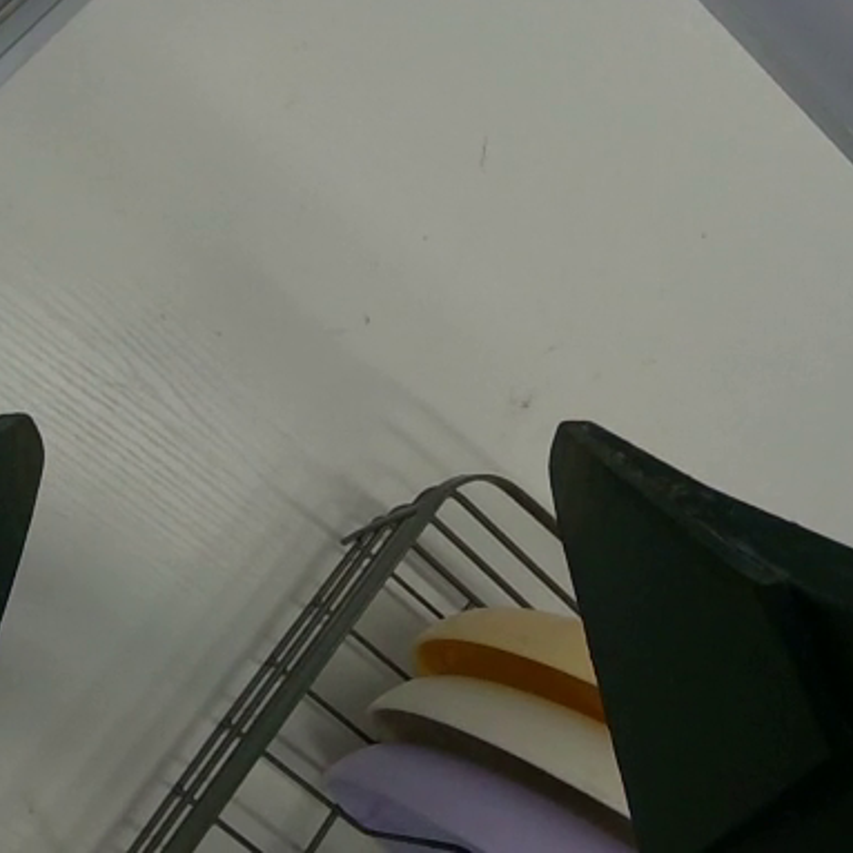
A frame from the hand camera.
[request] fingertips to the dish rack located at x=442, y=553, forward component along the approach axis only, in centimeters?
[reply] That'd be 9.9 centimeters.
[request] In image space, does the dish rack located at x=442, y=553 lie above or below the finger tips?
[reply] In the frame, the dish rack located at x=442, y=553 is below the finger tips.
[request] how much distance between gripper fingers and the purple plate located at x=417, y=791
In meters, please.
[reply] The gap is 0.168 meters.
